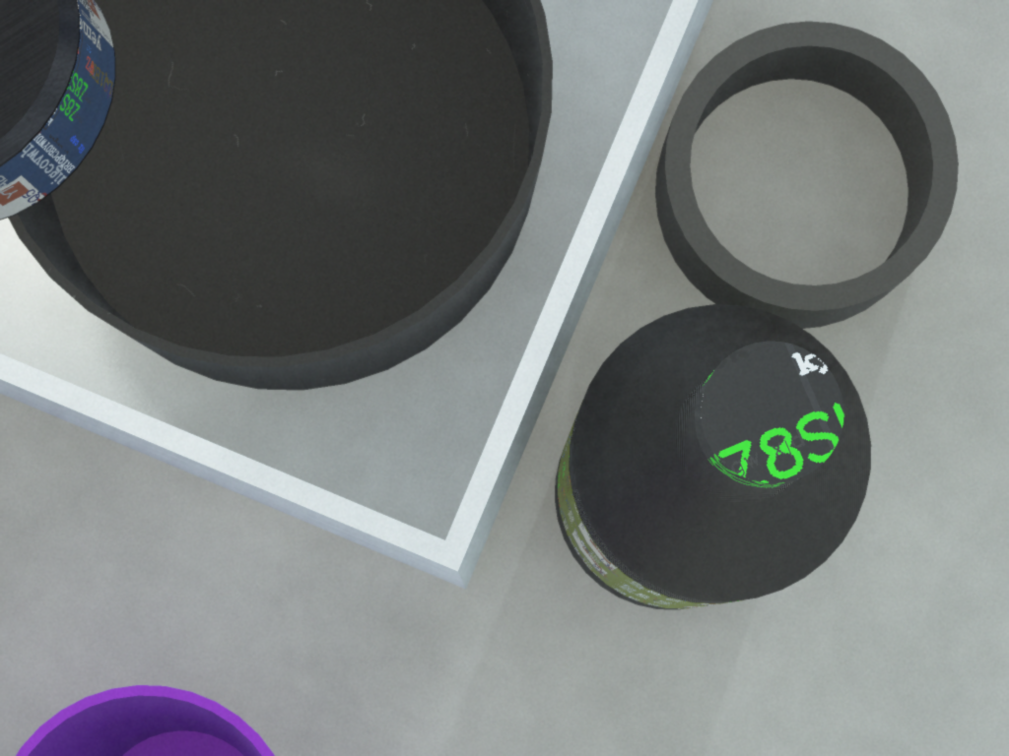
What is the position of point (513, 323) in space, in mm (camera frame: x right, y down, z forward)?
(3, -18, 836)

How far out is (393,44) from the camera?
33.11 inches

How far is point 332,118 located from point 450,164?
1.65 inches

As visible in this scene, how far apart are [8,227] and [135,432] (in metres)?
0.244

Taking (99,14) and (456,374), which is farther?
(456,374)

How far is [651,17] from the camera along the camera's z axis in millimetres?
846

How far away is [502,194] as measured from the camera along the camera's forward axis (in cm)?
83.6

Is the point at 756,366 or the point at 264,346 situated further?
the point at 264,346

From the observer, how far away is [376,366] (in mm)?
809

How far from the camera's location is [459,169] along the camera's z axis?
0.837 metres

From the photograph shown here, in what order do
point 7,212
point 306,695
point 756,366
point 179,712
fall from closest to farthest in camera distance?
1. point 756,366
2. point 7,212
3. point 179,712
4. point 306,695

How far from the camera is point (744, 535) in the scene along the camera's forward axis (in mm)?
611

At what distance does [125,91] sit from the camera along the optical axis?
33.02 inches

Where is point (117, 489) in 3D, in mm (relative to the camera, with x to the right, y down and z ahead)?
(-126, 37, 832)

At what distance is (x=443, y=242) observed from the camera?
834 millimetres

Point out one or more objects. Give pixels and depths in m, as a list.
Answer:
- bottle [712,460]: 0.544 m

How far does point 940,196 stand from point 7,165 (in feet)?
0.950

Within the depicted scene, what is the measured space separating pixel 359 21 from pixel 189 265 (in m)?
0.098
